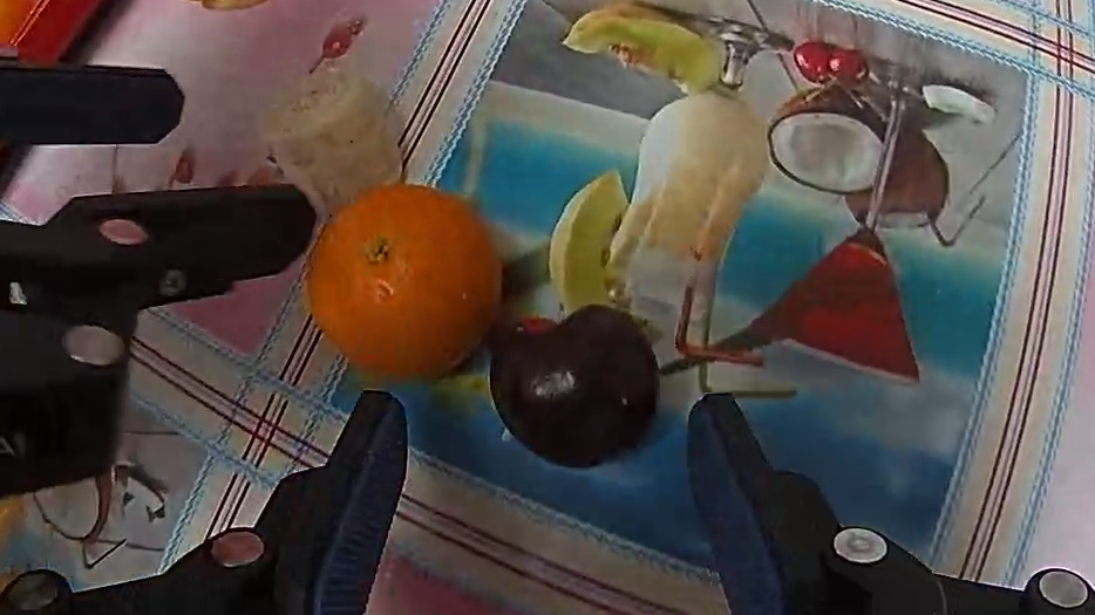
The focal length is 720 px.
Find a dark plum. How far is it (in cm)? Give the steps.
Location: (575, 383)
Opposite edges: (494, 408), (659, 370)
Size in the image = sqrt((659 - 494)**2 + (408 - 370)**2) = 169 px
True size ~ 2.9 cm
Distance = focal length * true size / size in the image = 720 * 2.9 / 169 = 12.4 cm
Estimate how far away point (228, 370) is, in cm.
14.9
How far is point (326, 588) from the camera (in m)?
0.075
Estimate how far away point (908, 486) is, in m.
0.117
